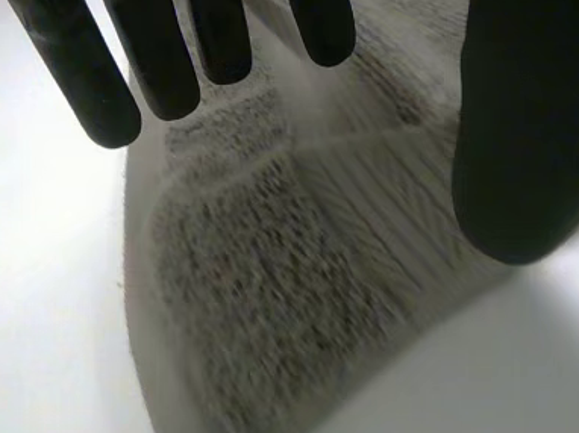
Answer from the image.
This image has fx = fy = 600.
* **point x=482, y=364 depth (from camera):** 168 millimetres
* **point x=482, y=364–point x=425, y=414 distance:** 21 millimetres
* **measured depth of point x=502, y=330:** 170 millimetres
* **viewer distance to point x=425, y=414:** 166 millimetres
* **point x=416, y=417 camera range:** 166 millimetres
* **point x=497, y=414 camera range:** 159 millimetres
